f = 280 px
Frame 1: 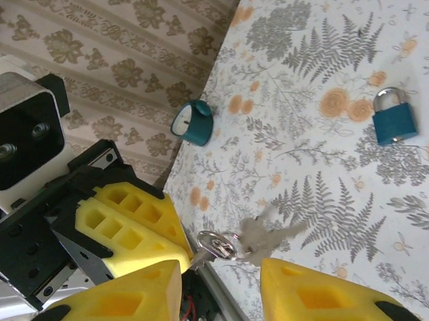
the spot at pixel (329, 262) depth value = 12.6 inches
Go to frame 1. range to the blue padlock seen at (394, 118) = 11.3 inches
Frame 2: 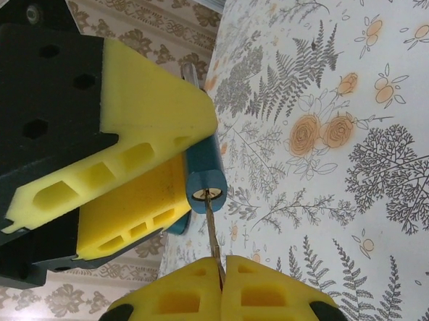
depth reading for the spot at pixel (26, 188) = 2.6 inches
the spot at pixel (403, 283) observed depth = 5.9 inches
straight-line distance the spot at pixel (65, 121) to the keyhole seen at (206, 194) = 2.0 inches
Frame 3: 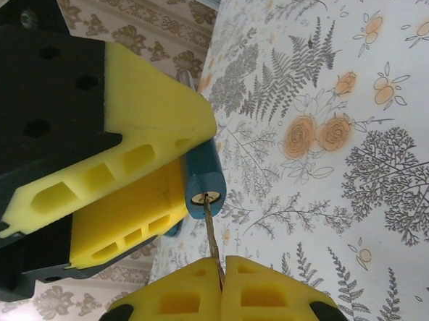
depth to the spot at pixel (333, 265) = 7.2 inches
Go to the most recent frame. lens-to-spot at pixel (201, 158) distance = 3.5 inches
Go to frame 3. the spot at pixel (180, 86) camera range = 3.6 inches
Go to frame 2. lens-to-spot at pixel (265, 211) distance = 11.3 inches
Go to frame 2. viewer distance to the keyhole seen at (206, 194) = 4.0 inches
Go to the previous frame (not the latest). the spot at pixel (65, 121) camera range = 2.7 inches
